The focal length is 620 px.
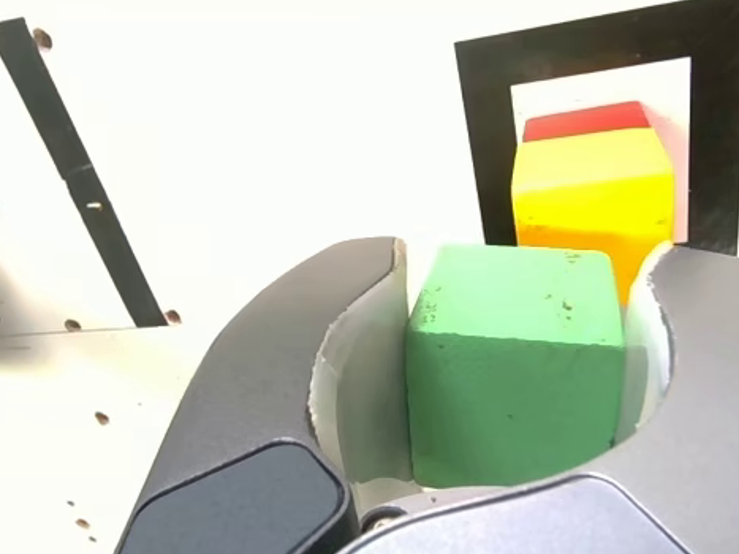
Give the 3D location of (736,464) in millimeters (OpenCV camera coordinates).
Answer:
(37, 19, 59)

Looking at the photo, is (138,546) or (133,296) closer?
(138,546)

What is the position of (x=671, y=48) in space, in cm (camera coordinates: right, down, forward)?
(10.3, -7.8, 20.6)

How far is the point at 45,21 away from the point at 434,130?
16.5 centimetres

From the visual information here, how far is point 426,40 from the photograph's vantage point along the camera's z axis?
0.23m

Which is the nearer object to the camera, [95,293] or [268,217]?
[268,217]

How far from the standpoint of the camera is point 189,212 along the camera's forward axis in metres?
0.29

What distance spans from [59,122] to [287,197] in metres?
0.11

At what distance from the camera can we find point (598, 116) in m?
0.21

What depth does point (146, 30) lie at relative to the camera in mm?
251

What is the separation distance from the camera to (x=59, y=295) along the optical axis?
1.099 feet

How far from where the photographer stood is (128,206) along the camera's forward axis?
0.969 feet

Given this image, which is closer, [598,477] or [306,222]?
[598,477]

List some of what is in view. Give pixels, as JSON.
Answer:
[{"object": "green cube", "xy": [515, 366]}]

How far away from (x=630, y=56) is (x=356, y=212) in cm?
12.1

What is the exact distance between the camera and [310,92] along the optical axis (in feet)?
0.81

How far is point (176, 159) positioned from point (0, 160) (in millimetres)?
92

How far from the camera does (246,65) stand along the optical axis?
248mm
